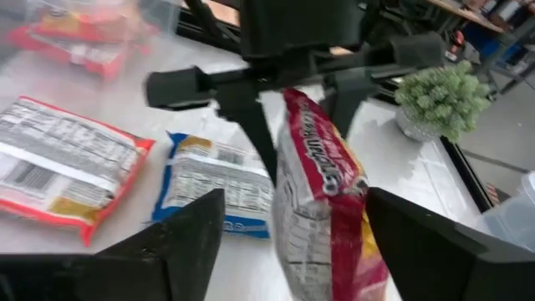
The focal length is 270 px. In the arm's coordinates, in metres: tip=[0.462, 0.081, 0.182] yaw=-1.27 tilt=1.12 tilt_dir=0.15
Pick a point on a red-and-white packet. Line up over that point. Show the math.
Red-and-white packet: pixel (335, 268)
Where the gripper would land: (282, 214)
Gap right in the image ≈ 0.023 m
Gap up in the image ≈ -0.021 m
Image right, in the arm's axes = (cos(yaw), sin(yaw)) = (cos(-1.27), sin(-1.27)) = (0.296, -0.955)
Image up, in the arm's axes = (-sin(yaw), cos(yaw)) = (0.955, 0.296)
Move = gap right · image right + gap up · image up = 0.023 · (0.296, -0.955) + (-0.021) · (0.955, 0.296) = (-0.013, -0.028) m
Goal = tip + move = (0.462, 0.081) + (-0.013, -0.028) = (0.449, 0.053) m
Distance to move = √((-0.013)² + (-0.028)²) = 0.031 m
Lined up already (within 0.02 m)? 0.031 ≥ 0.02, so no
